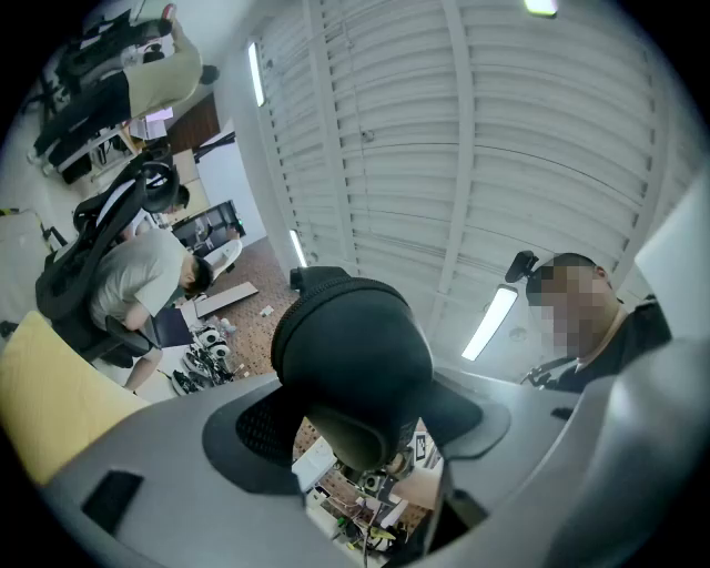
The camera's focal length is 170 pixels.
Query: I want to know how far point (x=312, y=251) is from the camera. Answer in a sentence.
Result: It's about 3.59 metres away.
Query: Tell me the distance between point (x=282, y=150) and point (x=488, y=192). Tell me briefly.
Result: Looks like 3.24 metres.
Query: What is the distance between the camera and point (x=348, y=243)? Tell me briefly.
Result: 2.61 metres from the camera.
Query: Estimate the camera's range to point (x=488, y=192). Tell me briefly.
Result: Roughly 1.18 metres.
Query: What depth does the camera see point (x=445, y=320) at? Tell me briefly.
Result: Depth: 2.34 metres.
Query: What's the range from the camera to point (x=347, y=165)? Answer in a sentence.
Result: The camera is 1.91 metres from point (x=347, y=165).
Query: Tell me the distance from the camera to point (x=282, y=150). Tell me briefly.
Result: Approximately 2.37 metres.
